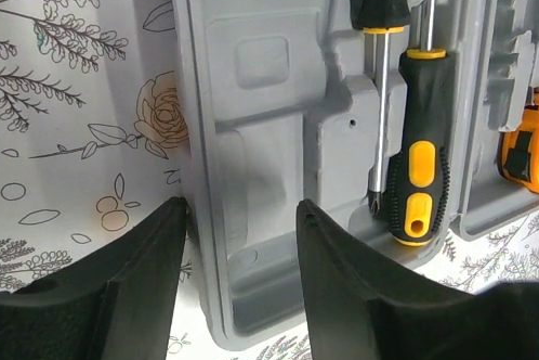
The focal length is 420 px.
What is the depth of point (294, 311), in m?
0.161
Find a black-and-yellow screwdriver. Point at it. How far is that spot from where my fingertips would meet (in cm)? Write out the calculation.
Where the fingertips would meet: pixel (238, 206), depth ≈ 14.9 cm
Black-and-yellow screwdriver: pixel (418, 170), depth ≈ 16.8 cm
Forward = object depth - fingertip depth = 16.8 - 14.9 = 1.9 cm
Right of the fingertips ≈ 7.2 cm
Down from the fingertips ≈ -1.2 cm
Distance = sqrt(forward^2 + right^2 + down^2) = sqrt(1.9^2 + 7.2^2 + (-1.2)^2) = 7.5 cm
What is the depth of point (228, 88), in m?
0.137
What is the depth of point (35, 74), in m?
0.116
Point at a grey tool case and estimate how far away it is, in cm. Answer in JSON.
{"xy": [279, 93], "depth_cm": 14.6}
